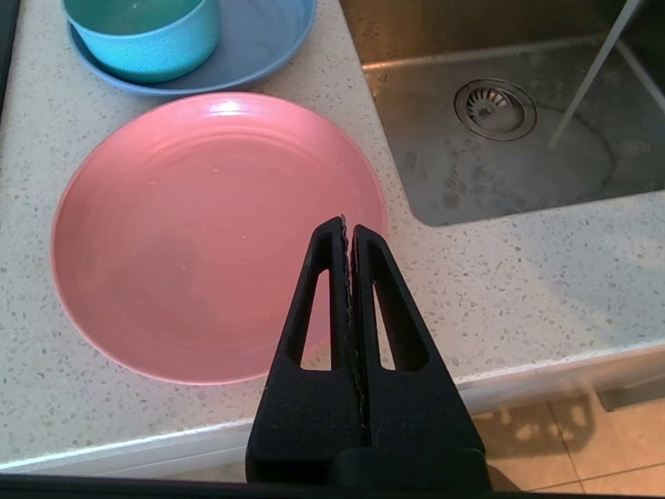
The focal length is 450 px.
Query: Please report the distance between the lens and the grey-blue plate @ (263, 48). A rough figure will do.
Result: About 38 cm.
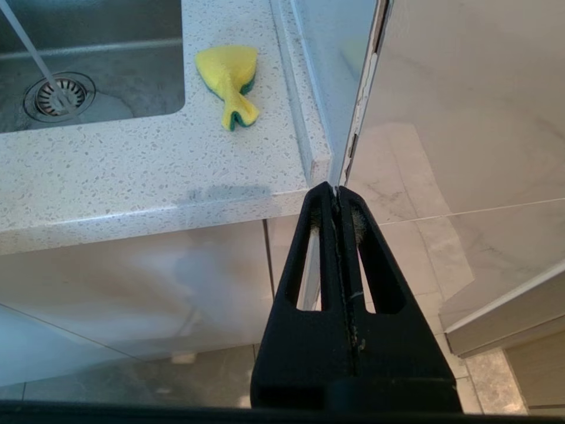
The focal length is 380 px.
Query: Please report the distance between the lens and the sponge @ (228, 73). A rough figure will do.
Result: About 35 cm.
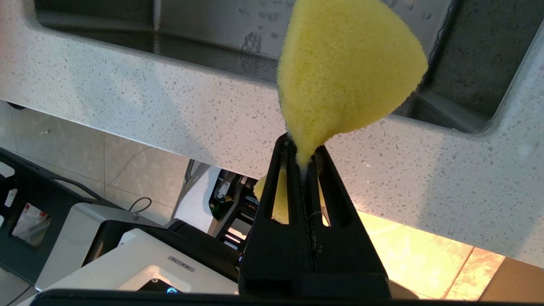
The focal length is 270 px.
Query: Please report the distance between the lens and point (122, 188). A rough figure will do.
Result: About 147 cm.
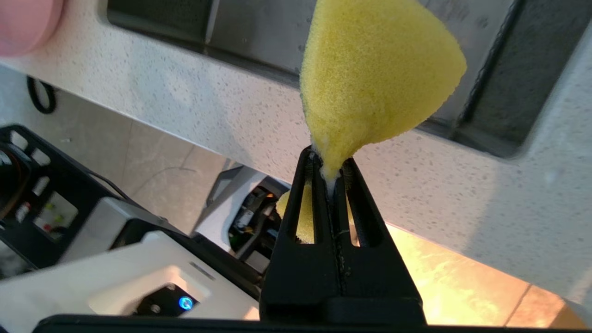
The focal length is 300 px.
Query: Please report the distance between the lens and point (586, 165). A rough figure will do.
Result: About 26 cm.
